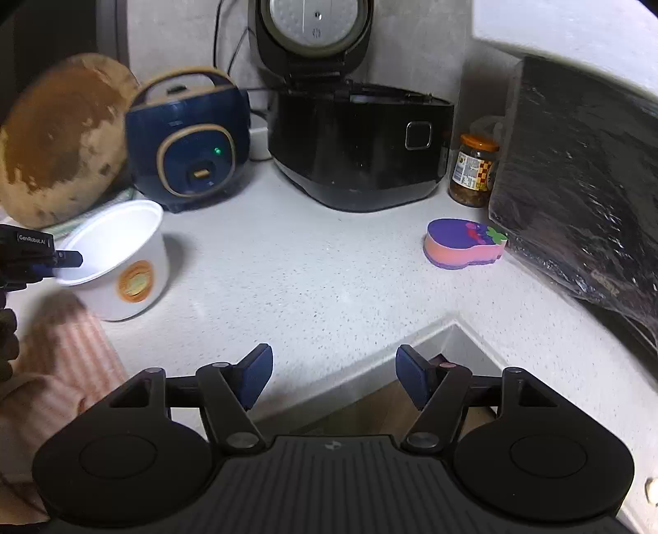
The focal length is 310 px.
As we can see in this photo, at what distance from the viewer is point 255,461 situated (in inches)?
1.94

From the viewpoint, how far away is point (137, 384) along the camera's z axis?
0.07m

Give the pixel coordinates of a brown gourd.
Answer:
(62, 136)

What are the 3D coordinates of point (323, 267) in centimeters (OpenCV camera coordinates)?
(-1.2, -1.3, 34.4)

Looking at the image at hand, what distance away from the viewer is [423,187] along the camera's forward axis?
44.6cm

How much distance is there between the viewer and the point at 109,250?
0.30 m

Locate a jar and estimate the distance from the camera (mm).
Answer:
(473,169), 433 mm

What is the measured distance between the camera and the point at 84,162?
398 millimetres

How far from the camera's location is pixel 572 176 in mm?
248

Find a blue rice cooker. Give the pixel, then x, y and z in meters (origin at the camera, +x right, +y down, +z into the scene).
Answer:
(189, 140), at (-0.198, -0.189, 0.354)

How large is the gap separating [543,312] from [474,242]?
11.9 centimetres

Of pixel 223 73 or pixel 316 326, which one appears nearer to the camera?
pixel 316 326

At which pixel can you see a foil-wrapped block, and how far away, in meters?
[576,185], 0.247 meters

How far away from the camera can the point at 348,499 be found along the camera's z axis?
0.04 meters

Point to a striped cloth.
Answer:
(62, 370)

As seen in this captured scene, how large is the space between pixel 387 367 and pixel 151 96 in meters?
0.53

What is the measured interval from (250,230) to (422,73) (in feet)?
1.58

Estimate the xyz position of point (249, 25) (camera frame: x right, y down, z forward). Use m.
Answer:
(-0.166, -0.492, 0.425)

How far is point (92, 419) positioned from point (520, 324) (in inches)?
13.54

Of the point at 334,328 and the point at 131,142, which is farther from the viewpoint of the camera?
the point at 131,142

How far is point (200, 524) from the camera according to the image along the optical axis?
33mm

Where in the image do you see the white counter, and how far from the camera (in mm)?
[313, 279], 327 mm
